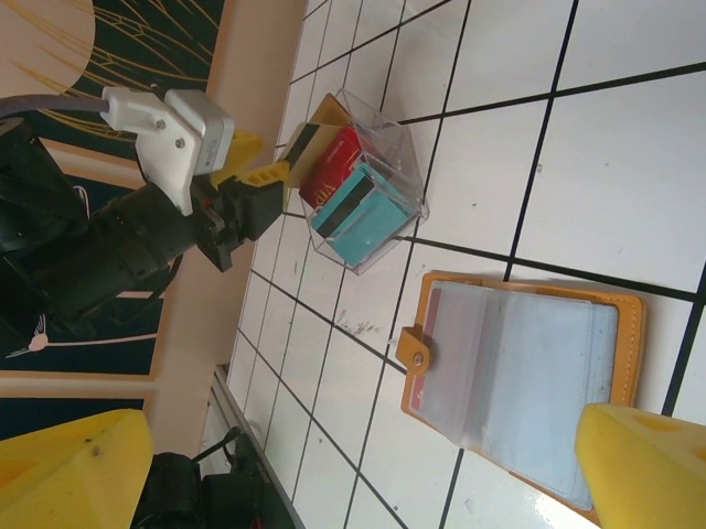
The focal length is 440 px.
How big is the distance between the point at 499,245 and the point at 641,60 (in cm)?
11.8

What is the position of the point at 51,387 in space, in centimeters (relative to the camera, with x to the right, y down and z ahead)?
(-46.4, 18.2, 66.4)

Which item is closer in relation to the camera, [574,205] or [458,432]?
[574,205]

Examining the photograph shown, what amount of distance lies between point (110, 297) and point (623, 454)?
0.313 m

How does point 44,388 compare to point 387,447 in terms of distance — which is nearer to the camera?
point 387,447

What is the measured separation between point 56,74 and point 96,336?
391 mm

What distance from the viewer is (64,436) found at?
77 millimetres

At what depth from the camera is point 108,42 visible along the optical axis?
2.067ft

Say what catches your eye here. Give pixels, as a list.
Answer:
- clear plastic box (386,128)

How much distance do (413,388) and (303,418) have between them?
198 mm

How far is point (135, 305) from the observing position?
0.707 metres

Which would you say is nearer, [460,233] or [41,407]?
[460,233]

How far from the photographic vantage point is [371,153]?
340 mm

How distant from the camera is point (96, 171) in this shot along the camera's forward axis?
65.0cm

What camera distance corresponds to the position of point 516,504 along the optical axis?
0.233m

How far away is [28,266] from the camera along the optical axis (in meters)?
0.275

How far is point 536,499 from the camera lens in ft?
0.736

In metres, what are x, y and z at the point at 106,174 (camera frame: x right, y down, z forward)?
(-0.374, -0.143, 0.656)
